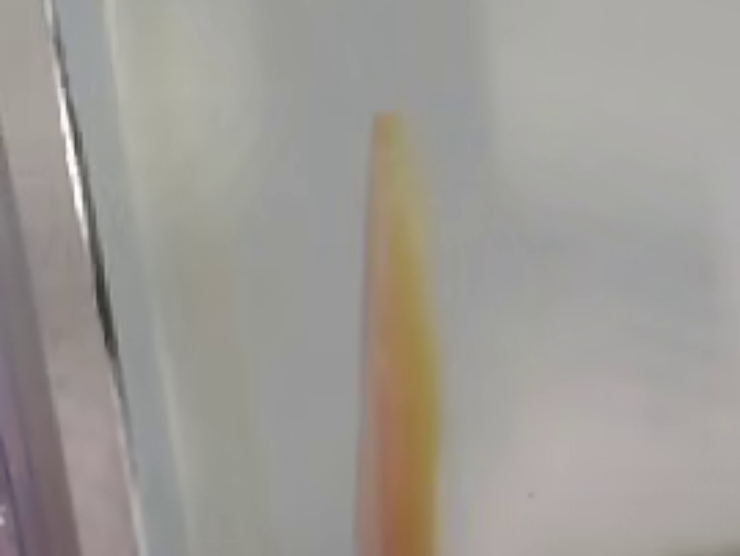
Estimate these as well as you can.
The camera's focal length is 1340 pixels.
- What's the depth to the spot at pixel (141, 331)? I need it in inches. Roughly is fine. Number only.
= 11
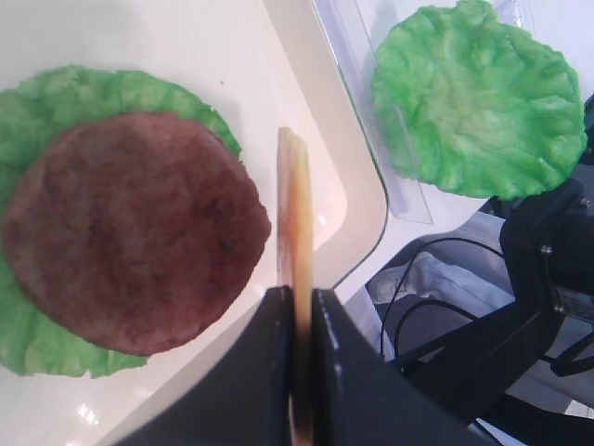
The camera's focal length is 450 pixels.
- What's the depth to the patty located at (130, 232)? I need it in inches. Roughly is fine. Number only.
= 6
